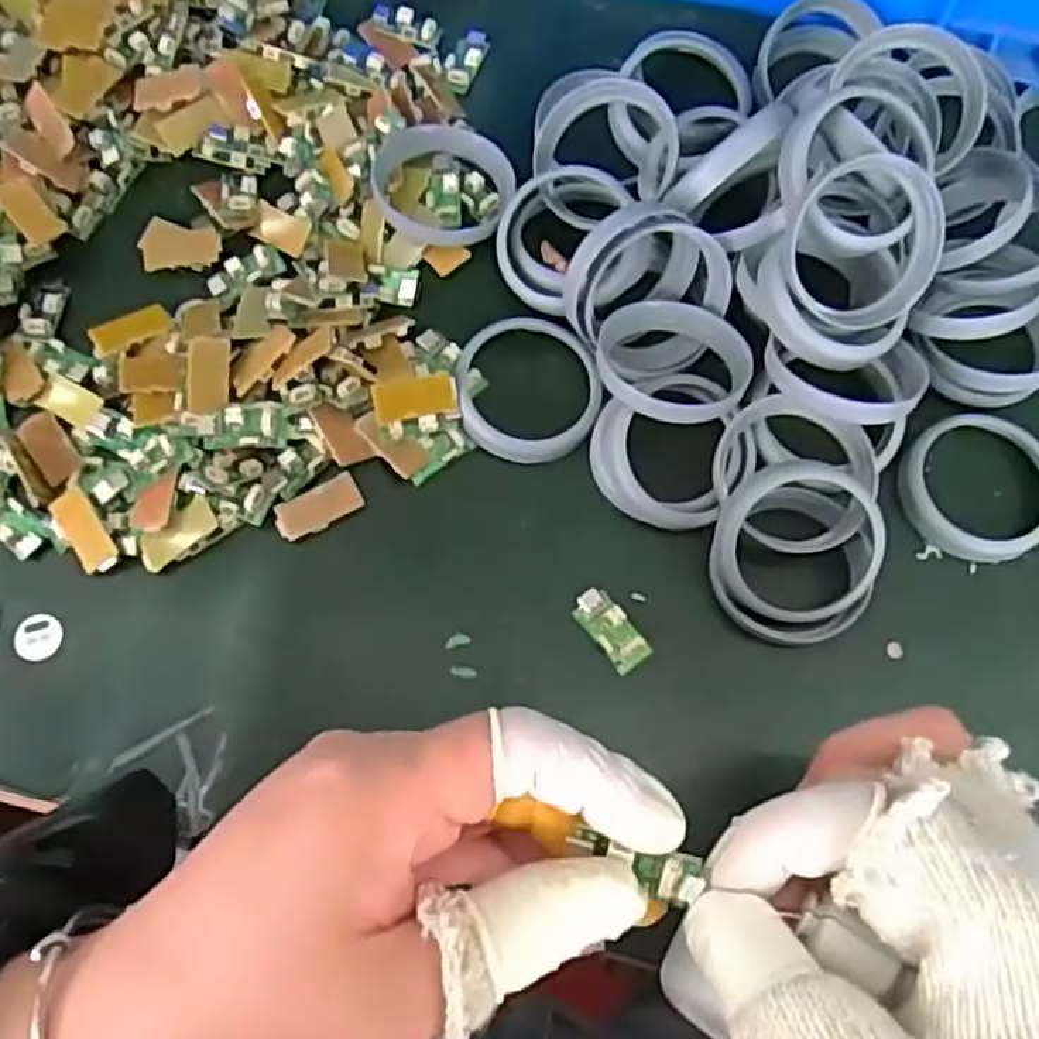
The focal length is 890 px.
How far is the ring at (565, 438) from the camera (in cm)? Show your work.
Edges: (528, 317), (528, 465)
Real span ≈ 5.9 cm
Span in pixels = 465 − 317 = 148 px
Distance from the camera = focal length × real span ÷ span in pixels = 890 × 5.9 ÷ 148 = 35.5 cm
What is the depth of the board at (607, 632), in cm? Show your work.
Edges: (581, 593), (639, 665)
Real span ≈ 3.4 cm
Span in pixels = √((639 − 581)² + (665 − 593)²) = 92 px
Distance from the camera = focal length × real span ÷ span in pixels = 890 × 3.4 ÷ 92 = 32.9 cm
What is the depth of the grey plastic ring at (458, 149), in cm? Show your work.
Edges: (370, 185), (515, 185)
Real span ≈ 6.1 cm
Span in pixels = 515 − 370 = 145 px
Distance from the camera = focal length × real span ÷ span in pixels = 890 × 6.1 ÷ 145 = 37.4 cm
